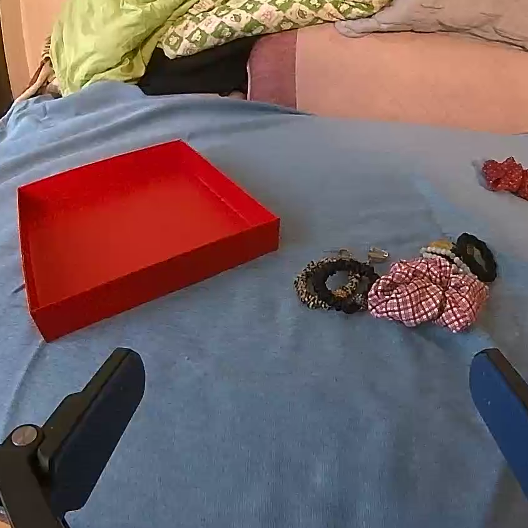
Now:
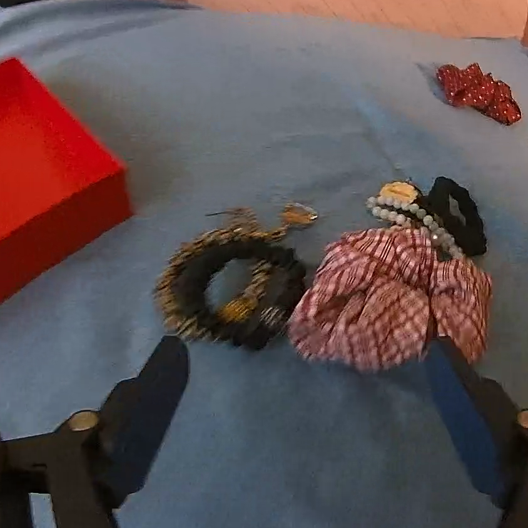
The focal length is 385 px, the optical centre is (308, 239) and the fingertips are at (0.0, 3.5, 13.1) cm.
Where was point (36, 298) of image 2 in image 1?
[213, 286]
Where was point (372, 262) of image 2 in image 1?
[414, 271]
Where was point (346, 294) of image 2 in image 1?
[397, 282]
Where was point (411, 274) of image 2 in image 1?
[435, 278]
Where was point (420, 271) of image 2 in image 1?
[441, 277]
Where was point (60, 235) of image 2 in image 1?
[237, 251]
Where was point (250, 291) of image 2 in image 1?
[348, 286]
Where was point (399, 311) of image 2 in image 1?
[425, 292]
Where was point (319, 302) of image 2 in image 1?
[383, 284]
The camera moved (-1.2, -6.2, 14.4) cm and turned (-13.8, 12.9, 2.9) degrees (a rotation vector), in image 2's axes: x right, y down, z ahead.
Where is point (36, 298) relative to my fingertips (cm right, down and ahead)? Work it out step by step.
Same point in image 1: (213, 286)
Lens distortion: too large to triangulate
Depth by eye: about 15.8 cm
Right of the camera: about -13.8 cm
Down from the camera: about 3.0 cm
Offset = (right, down, depth) - fingertips = (-13.8, 3.0, 15.8) - (0.0, 3.5, 13.1) = (-13.8, -0.5, 2.7) cm
Between the fingers? no
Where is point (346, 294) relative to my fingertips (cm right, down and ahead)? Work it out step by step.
Same point in image 1: (397, 282)
Lens distortion: small
Without the rotation = (397, 282) rotated by (13.8, -12.9, -2.9) degrees = (308, 186)
Shift in y = 186 - 294 = -108 px
Pixels from centre = 186 - 239 = -53 px
Depth = (focal length * move down - pixels from centre * move ahead) / shift = (385 * (-6.2) - (-53) * 14.4) / (-108) = (-2387 - (-763.2)) / (-108) = -1623.8 / (-108) = 15.0 cm
Right of the camera = (x - centre x) * depth / focal length = (346 - 308) * 15.0 / 385 = 1.5 cm
Down from the camera = (y - centre y) * depth / focal length = (294 - 239) * 15.0 / 385 = 2.1 cm
Offset = (right, down, depth) - fingertips = (1.5, 2.1, 15.0) - (0.0, 3.5, 13.1) = (1.5, -1.4, 1.9) cm
Between the fingers? no
